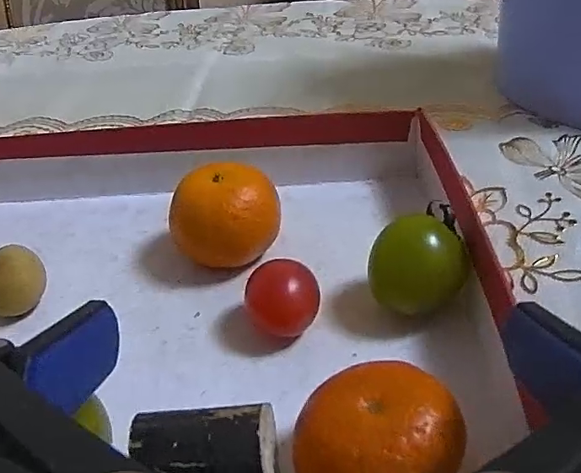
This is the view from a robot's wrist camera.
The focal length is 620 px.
[INFO] est. distance the point at (438, 325) to the orange located at (379, 422) (m): 0.074
[INFO] the orange located at (379, 422)/the point at (486, 15) farther from lens: point at (486, 15)
[INFO] the point at (298, 427) distance from lens (m): 0.154
[INFO] measured distance the point at (282, 226) to the dark cut stick located at (204, 441) (m): 0.136
[INFO] depth to the point at (282, 226) (m): 0.266
[INFO] the dark cut stick located at (204, 441) camera depth (m): 0.142
[INFO] camera depth of the point at (470, 268) (m): 0.209
[INFO] lens-to-point at (230, 78) distance (m): 0.421
